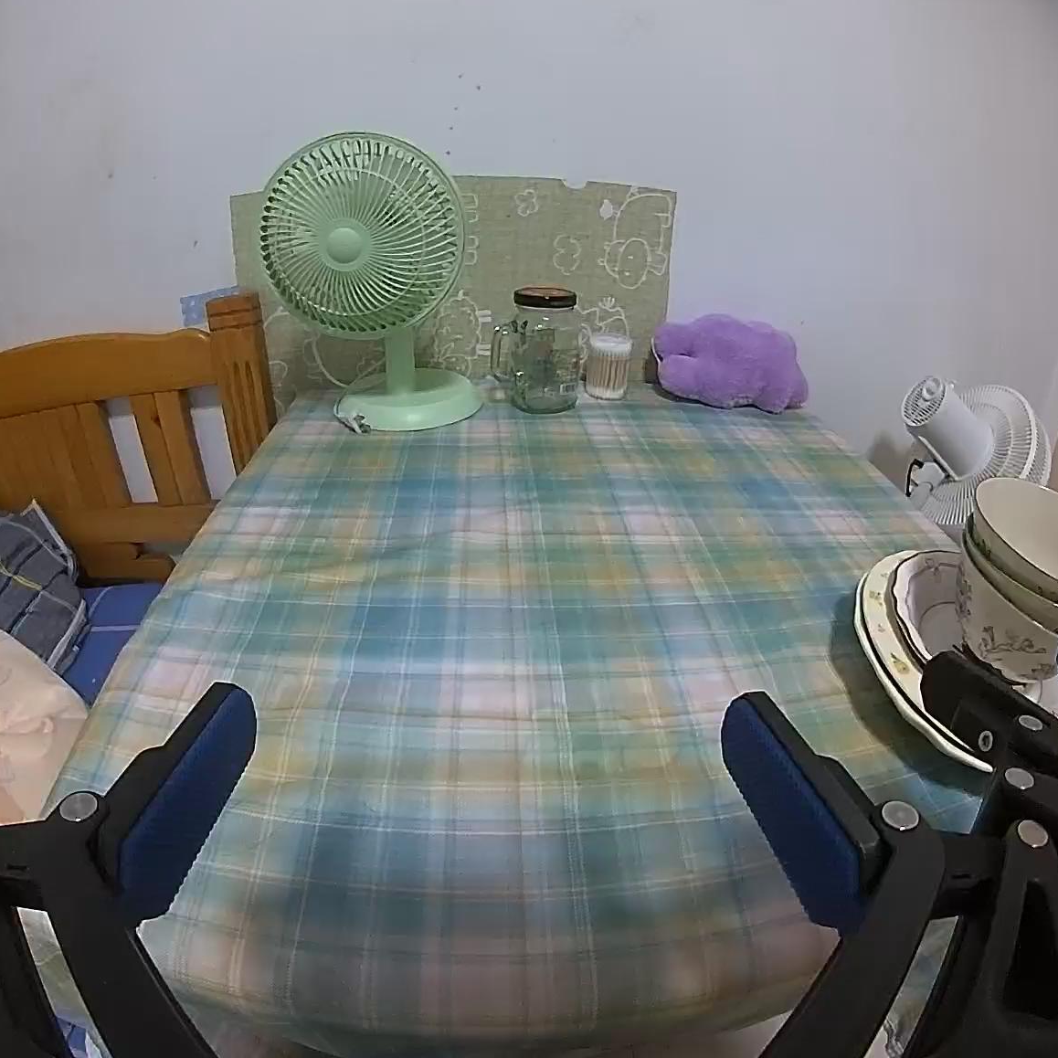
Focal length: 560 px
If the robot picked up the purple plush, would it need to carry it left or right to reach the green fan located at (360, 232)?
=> Left.
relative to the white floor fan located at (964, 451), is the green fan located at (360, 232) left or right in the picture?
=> Left.
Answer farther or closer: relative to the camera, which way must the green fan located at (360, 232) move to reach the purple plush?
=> Farther.
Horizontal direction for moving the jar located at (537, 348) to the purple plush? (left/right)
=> Right.
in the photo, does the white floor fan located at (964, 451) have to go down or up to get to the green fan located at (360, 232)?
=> Up.
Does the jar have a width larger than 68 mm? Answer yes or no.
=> Yes.
